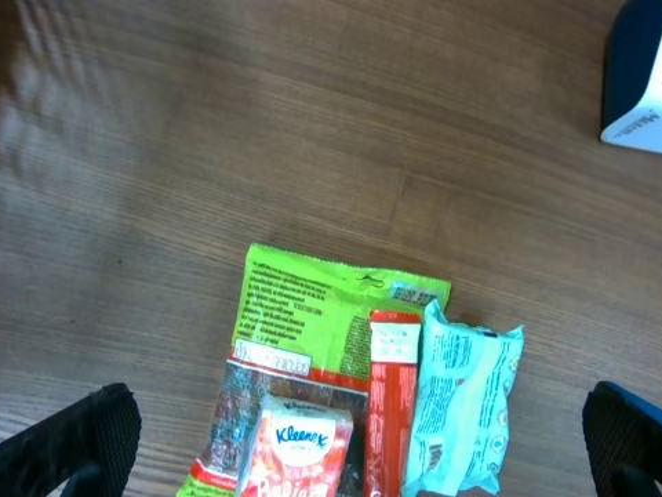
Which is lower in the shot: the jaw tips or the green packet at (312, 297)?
The jaw tips
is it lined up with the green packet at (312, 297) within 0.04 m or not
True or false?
False
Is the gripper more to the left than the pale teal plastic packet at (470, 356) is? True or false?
True
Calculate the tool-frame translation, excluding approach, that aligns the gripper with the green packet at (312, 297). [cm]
left by 3.2, down by 8.1
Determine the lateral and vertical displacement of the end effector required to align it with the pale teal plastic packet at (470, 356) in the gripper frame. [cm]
right by 7.0, down by 11.7
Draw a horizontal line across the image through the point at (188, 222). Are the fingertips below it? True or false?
True
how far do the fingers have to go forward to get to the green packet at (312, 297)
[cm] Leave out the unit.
17.3
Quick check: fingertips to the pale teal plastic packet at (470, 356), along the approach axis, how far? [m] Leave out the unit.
0.159
